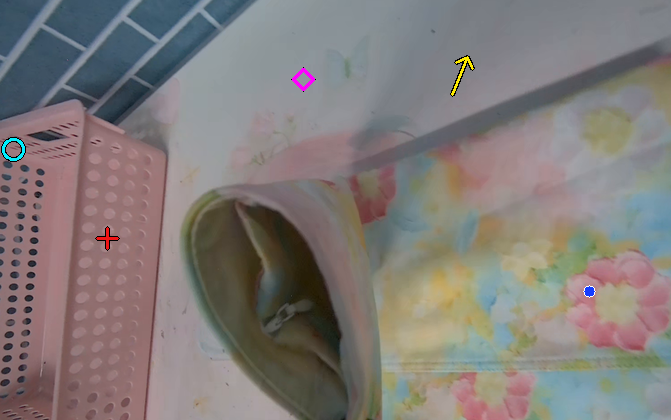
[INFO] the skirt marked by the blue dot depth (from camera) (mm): 138
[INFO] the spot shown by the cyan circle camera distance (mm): 377
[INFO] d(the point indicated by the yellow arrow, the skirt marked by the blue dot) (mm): 167
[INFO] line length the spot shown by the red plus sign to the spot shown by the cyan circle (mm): 176
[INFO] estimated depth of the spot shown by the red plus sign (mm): 310
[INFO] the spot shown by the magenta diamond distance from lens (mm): 291
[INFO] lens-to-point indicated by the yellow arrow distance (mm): 227
